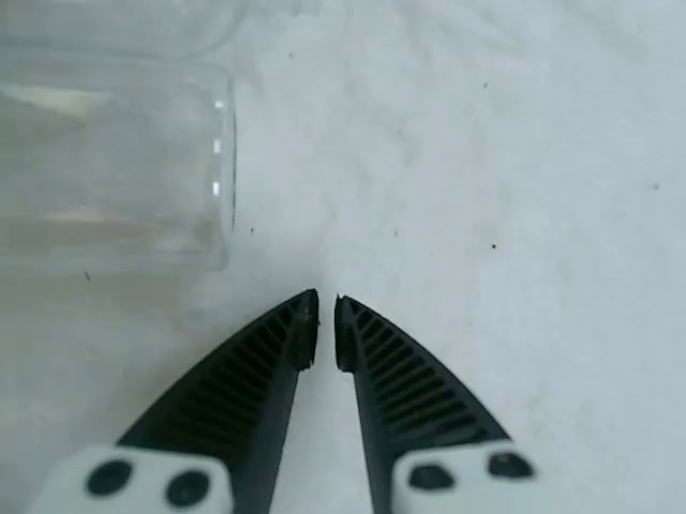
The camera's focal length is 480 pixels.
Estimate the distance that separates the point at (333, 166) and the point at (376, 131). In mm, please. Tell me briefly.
15 millimeters or so.
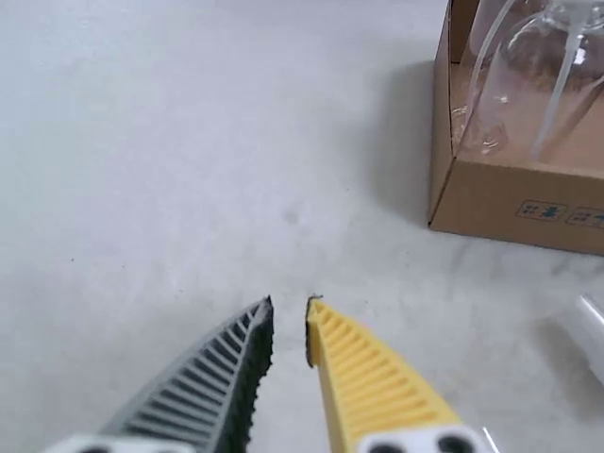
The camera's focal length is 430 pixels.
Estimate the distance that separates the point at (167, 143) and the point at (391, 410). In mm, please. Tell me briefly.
213 millimeters or so.
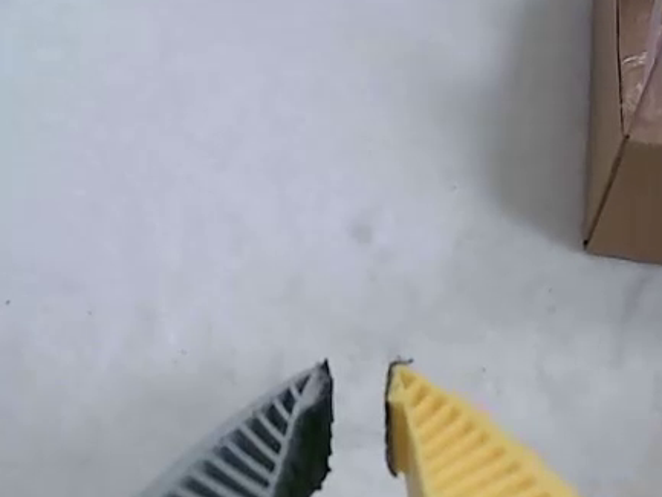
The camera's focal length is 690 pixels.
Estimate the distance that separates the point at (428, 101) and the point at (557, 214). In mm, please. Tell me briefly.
67 millimeters or so.
